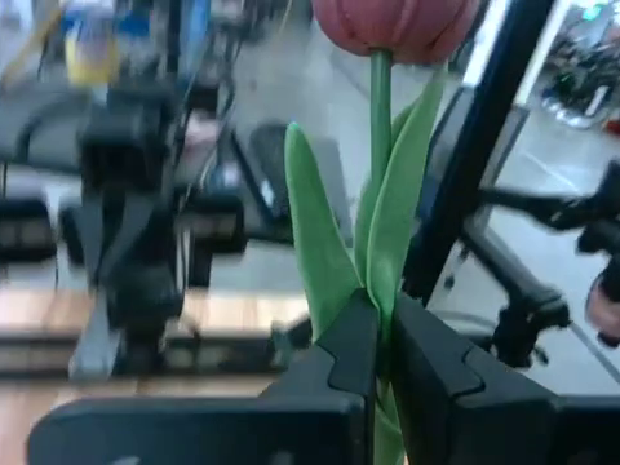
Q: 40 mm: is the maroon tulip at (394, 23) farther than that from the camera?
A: Yes.
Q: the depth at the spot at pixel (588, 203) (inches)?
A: Roughly 22.6 in.
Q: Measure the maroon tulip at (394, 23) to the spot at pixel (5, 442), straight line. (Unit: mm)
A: Roughly 602 mm.
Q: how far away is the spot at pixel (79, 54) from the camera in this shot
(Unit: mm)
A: Roughly 977 mm.
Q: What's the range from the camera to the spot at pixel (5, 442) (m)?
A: Roughly 0.489 m.
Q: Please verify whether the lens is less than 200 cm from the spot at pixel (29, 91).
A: Yes.
